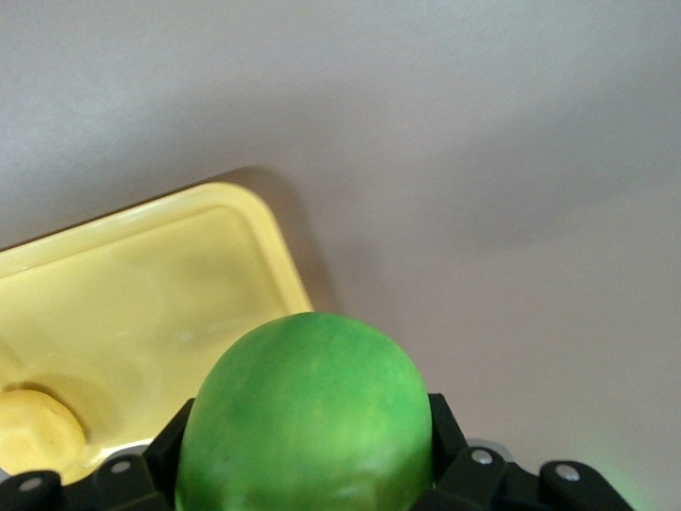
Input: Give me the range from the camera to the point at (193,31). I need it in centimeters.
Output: Maybe 25.1 cm.
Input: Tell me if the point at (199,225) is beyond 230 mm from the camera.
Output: yes
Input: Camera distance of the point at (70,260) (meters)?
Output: The depth is 0.316 m.
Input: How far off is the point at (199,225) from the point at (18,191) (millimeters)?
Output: Roughly 131 mm in a straight line.
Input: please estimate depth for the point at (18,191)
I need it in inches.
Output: 11.6 in from the camera.
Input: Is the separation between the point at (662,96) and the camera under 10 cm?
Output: no
